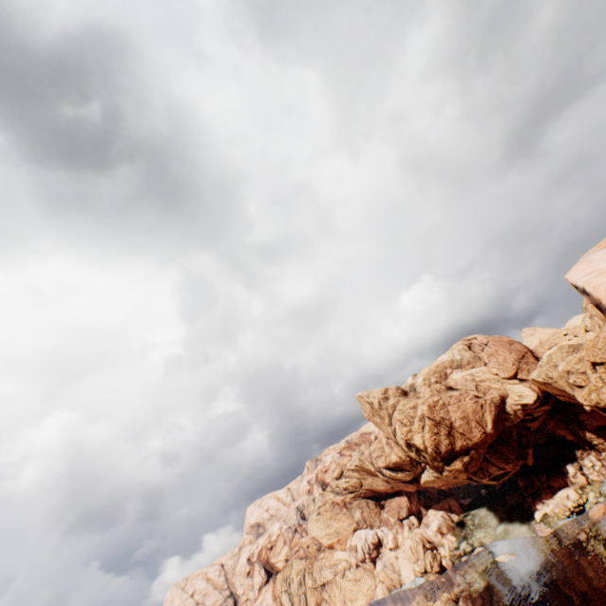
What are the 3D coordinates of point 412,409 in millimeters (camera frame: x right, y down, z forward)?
(27544, 26145, 73648)

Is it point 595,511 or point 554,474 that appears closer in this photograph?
point 595,511

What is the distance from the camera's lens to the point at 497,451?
70608 millimetres

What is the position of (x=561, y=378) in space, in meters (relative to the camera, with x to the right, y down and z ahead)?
(50.85, 14.74, 58.34)

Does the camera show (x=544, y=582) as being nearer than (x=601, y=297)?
No

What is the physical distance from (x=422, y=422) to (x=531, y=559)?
29.5 m

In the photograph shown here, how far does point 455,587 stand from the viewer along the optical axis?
63838 mm

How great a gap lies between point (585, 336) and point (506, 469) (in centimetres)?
3457

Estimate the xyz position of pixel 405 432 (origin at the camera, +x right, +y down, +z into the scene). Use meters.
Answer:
(24.85, 30.65, 71.23)

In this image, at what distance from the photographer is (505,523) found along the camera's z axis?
7477 cm

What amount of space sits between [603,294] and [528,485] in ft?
304

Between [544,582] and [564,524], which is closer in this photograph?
[544,582]

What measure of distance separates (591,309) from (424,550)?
68.8m

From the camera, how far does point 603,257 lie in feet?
28.1

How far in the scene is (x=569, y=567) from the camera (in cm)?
4933

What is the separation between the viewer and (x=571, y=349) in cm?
5981

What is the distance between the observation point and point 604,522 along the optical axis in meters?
55.2

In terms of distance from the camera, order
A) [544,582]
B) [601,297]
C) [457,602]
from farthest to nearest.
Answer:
1. [457,602]
2. [544,582]
3. [601,297]

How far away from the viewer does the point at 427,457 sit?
6961cm

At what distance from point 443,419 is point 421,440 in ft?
22.4

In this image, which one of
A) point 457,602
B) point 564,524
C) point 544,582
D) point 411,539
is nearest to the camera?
point 544,582

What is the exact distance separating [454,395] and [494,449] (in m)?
15.5

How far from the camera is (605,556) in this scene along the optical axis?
46955 mm
